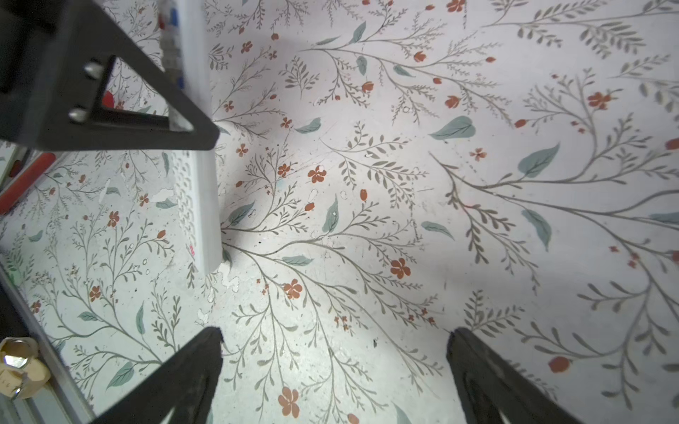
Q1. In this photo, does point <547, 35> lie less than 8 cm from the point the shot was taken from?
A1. No.

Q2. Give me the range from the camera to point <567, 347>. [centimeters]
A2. Close to 14.1 cm.

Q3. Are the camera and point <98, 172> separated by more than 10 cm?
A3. Yes.

